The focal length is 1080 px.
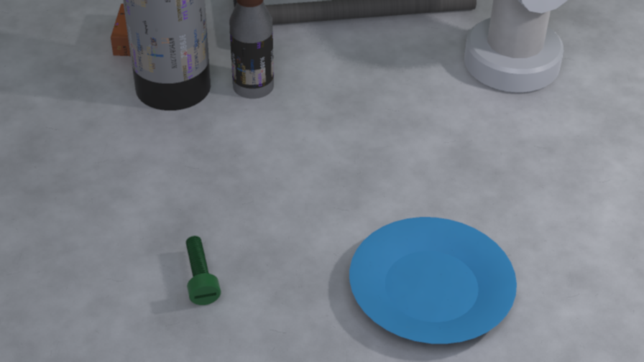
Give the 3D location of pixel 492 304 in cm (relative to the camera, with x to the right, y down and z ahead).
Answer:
(16.1, 11.7, 101.4)

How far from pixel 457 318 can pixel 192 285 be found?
0.823 feet

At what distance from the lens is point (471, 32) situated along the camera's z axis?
4.221 feet

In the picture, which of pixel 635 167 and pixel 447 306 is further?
pixel 635 167

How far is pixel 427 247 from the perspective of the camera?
1074mm

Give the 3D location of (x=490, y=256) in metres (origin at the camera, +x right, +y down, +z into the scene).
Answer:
(0.166, 0.074, 1.057)

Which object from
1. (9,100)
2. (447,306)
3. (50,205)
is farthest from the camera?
(9,100)

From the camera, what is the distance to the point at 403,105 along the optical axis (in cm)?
124.2

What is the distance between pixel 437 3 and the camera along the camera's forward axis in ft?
4.453

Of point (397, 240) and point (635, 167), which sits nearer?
point (397, 240)

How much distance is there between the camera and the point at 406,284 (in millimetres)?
1041

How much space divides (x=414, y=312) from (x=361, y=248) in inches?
3.40

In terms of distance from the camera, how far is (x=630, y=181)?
115.6 centimetres

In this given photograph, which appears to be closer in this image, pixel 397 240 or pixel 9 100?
pixel 397 240

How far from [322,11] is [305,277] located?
0.421 metres

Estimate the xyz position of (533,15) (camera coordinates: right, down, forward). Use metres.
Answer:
(0.238, -0.186, 1.210)

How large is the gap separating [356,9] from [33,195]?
1.537ft

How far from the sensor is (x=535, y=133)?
1.210m

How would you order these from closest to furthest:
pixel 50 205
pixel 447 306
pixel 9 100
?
pixel 447 306
pixel 50 205
pixel 9 100

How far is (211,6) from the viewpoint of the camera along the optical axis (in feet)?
4.524

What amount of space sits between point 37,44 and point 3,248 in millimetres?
339

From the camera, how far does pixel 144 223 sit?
110.0cm

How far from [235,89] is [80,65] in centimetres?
19.4
